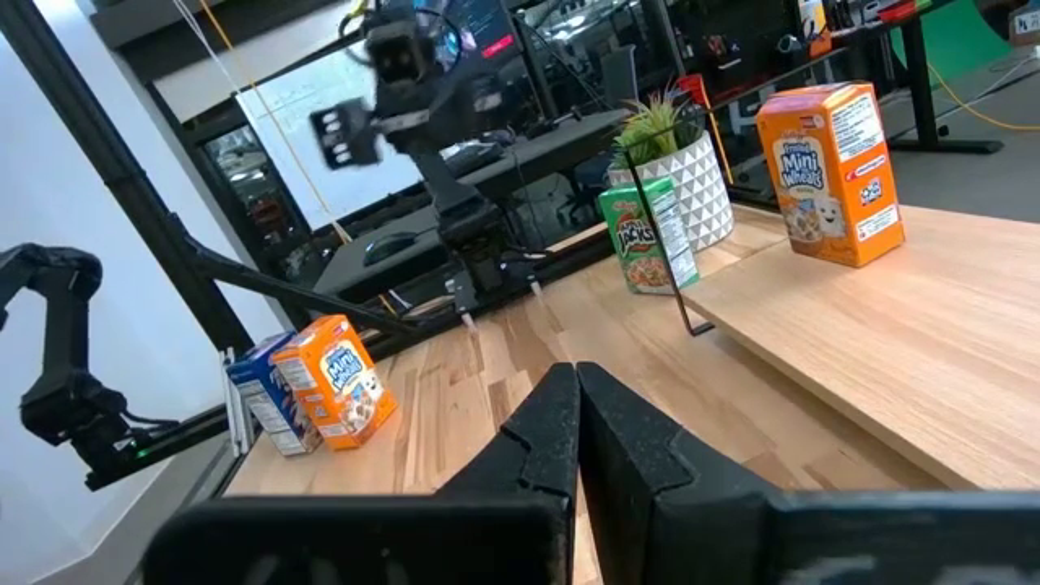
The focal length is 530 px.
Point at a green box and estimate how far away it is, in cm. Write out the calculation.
Pixel: (641, 254)
Edge pixels: (632, 184), (669, 293)
Span in the image = sqrt((669 - 632)^2 + (293 - 184)^2) = 115 px
True span: about 12.5 cm
Distance = focal length * true span / span in the image = 530 * 12.5 / 115 = 57.6 cm
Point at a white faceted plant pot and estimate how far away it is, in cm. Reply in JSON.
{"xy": [691, 164], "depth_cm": 62.0}
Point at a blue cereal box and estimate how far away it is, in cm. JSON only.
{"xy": [254, 374], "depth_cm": 54.7}
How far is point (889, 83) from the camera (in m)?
3.198
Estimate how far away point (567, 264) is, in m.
0.786
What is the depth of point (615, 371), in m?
0.485
